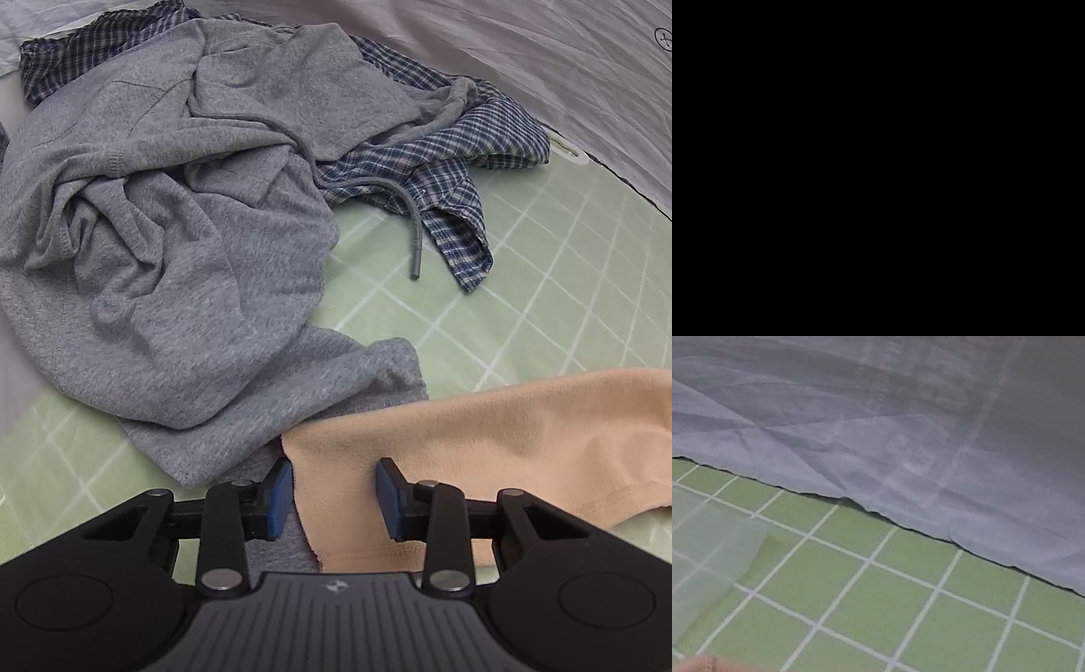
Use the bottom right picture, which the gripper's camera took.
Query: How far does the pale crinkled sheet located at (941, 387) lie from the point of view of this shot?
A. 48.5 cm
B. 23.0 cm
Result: B
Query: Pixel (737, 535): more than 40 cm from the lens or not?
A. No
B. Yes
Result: A
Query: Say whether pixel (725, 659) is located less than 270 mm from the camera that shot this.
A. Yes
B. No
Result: A
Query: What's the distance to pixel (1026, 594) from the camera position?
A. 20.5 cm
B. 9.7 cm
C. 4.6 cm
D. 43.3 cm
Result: A
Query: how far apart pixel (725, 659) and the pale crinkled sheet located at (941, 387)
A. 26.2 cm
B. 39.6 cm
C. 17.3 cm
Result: C
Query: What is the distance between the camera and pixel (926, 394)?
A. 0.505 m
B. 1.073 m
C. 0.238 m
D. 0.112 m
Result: C
